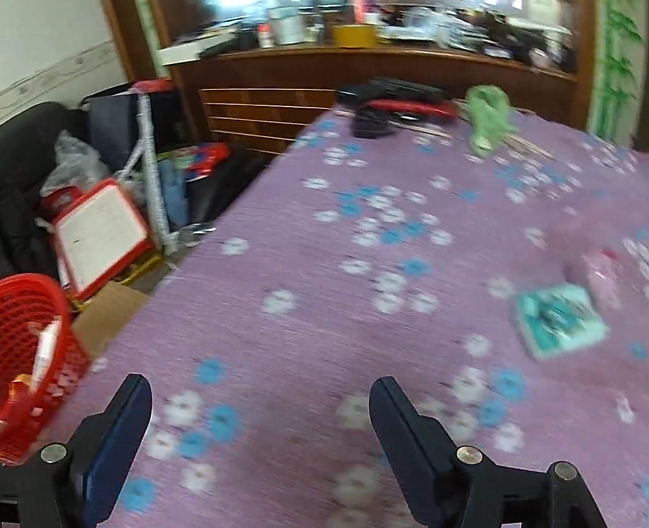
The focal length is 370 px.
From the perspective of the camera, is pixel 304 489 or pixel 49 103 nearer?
pixel 304 489

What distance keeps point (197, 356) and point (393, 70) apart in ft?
2.496

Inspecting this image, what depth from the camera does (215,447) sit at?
0.201 m

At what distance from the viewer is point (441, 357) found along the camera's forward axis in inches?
9.62

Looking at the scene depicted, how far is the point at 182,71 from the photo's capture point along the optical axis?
1.040 meters

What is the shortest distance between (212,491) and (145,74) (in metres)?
1.481

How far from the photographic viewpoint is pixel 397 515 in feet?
0.547

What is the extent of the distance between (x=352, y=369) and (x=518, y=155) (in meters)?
0.430

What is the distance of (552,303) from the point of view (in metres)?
0.246

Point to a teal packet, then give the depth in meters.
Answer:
(559, 319), 0.234 meters

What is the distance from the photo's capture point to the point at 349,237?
0.349 m

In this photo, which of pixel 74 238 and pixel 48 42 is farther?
pixel 48 42

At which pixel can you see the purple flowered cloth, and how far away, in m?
(326, 290), 0.299 m

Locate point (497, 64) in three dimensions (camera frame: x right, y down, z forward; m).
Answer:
(0.399, -0.435, 0.648)

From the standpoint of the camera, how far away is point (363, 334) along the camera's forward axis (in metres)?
0.264

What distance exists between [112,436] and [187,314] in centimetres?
22.4

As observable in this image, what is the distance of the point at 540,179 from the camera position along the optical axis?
1.388 ft

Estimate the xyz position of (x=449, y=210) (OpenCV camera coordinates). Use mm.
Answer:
(137, -58, 374)

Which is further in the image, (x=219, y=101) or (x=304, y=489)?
(x=219, y=101)
